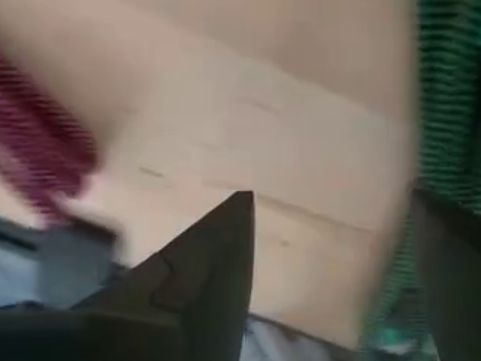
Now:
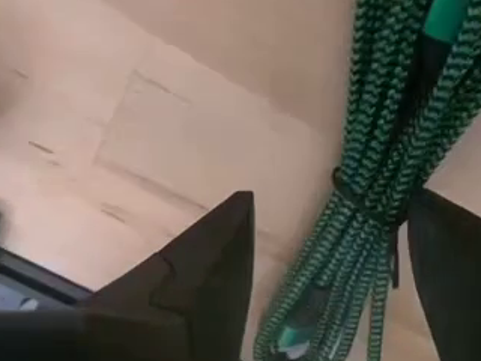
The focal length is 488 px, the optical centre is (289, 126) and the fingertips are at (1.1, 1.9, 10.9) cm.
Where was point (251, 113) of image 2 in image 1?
[346, 122]
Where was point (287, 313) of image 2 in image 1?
[388, 313]
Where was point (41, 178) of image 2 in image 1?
[153, 200]
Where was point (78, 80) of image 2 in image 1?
[180, 107]
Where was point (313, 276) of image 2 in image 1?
[405, 280]
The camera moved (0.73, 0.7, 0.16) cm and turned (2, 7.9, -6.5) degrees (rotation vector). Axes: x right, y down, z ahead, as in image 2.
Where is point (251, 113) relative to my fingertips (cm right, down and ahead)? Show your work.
Match in image 1: (346, 122)
Lens distortion: small
Corrected for the turn = (346, 122) rotated by (-2, -7.9, 6.5) degrees = (278, 142)
Parallax in y = 142 - 113 = 29 px
Pixels from centre = 142 - 126 = 16 px
Depth = (focal length * move down - pixels from centre * move ahead) / parallax = (488 * 0.7 - 16 * 0.16) / 29 = (341.6 - 2.56) / 29 = 339.04 / 29 = 11.7 cm
Right of the camera = (x - centre x) * depth / focal length = (251 - 289) * 11.7 / 488 = -0.9 cm
Down from the camera = (y - centre y) * depth / focal length = (113 - 126) * 11.7 / 488 = -0.3 cm
From the fingertips = (right, down, depth) - fingertips = (-0.9, -0.3, 11.7) - (1.1, 1.9, 10.9) = (-2.0, -2.2, 0.8) cm
Between the fingers? maybe
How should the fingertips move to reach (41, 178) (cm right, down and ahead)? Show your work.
Match in image 1: (153, 200)
Lens distortion: small, but the point shifts too little to triangulate reliably
Estimated depth ≈ 14.5 cm
Right of the camera = (x - centre x) * depth / focal length = (41 - 289) * 14.5 / 488 = -7.4 cm
Down from the camera = (y - centre y) * depth / focal length = (178 - 126) * 14.5 / 488 = 1.5 cm
From the fingertips = (right, down, depth) - fingertips = (-7.4, 1.5, 14.5) - (1.1, 1.9, 10.9) = (-8.5, -0.4, 3.6) cm
Between the fingers? no
